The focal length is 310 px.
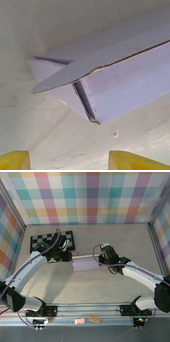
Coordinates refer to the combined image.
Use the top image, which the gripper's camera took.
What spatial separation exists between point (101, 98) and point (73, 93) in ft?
0.053

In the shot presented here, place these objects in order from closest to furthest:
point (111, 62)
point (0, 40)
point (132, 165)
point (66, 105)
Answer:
point (132, 165) < point (111, 62) < point (0, 40) < point (66, 105)

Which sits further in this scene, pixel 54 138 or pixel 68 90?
pixel 54 138

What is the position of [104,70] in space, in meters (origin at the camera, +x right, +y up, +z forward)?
(0.009, 0.007, 0.146)

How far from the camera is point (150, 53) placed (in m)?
0.153

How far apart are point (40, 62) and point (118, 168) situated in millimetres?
174

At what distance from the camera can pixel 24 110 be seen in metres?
0.285

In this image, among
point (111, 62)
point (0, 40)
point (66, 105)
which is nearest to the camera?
point (111, 62)

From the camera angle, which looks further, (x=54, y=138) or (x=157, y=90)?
(x=54, y=138)

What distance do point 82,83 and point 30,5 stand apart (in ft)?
0.507

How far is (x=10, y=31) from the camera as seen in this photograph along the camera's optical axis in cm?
27.2

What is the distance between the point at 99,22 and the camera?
29.4 cm

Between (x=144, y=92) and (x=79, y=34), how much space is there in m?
0.145

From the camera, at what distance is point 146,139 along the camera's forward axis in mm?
325

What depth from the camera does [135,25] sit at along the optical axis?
0.898 feet

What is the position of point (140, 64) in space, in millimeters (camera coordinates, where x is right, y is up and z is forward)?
(27, 10, 153)

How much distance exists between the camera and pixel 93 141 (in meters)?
0.309

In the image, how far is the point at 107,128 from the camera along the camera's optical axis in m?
0.311

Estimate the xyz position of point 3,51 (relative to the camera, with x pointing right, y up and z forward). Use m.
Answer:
(-0.074, 0.030, 0.273)

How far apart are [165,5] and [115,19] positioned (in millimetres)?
56

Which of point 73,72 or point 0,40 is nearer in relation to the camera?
point 73,72

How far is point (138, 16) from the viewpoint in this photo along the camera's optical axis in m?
0.305
